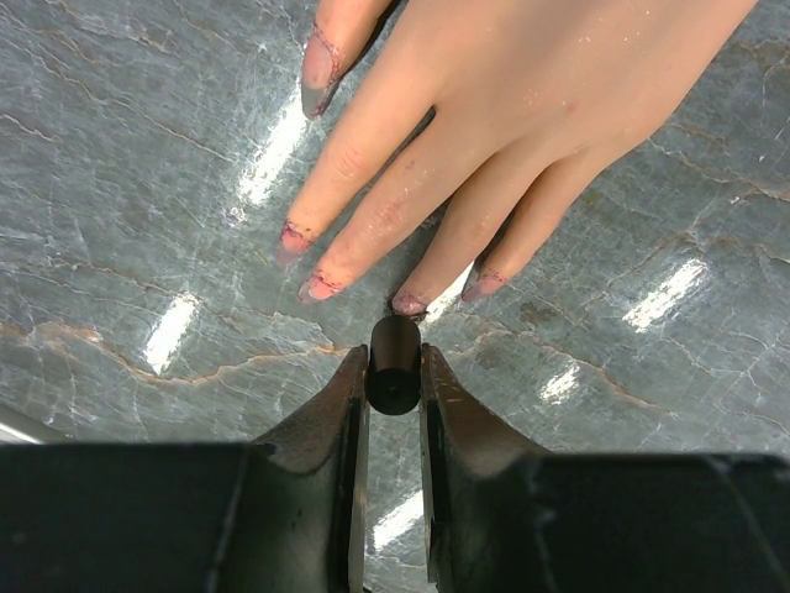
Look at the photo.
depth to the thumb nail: 142 mm
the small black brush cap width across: 14 mm
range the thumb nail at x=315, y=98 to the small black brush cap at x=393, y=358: 80 mm
